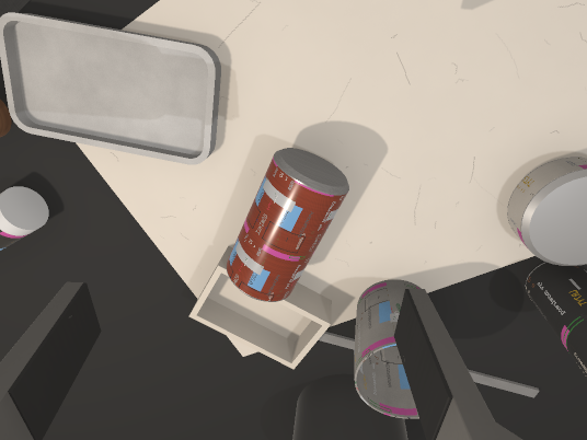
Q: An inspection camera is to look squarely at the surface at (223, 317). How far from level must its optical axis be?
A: 0°
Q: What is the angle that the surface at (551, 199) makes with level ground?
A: 2°
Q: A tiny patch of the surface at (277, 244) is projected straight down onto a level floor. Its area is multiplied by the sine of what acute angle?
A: 87°
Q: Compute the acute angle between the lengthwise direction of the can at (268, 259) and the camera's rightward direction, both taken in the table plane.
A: 66°
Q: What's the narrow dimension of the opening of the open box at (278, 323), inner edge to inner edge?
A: 6.2 centimeters
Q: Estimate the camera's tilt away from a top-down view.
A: 29°
